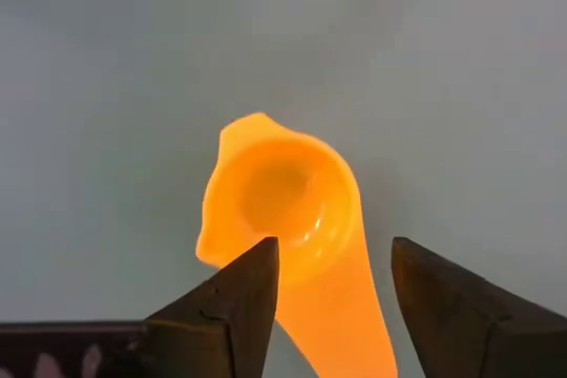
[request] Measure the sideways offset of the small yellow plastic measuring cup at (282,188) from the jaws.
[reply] Left 1.8 centimeters
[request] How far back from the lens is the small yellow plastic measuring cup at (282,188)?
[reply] Approx. 12.0 centimeters
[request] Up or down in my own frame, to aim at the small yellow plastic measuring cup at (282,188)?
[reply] Up
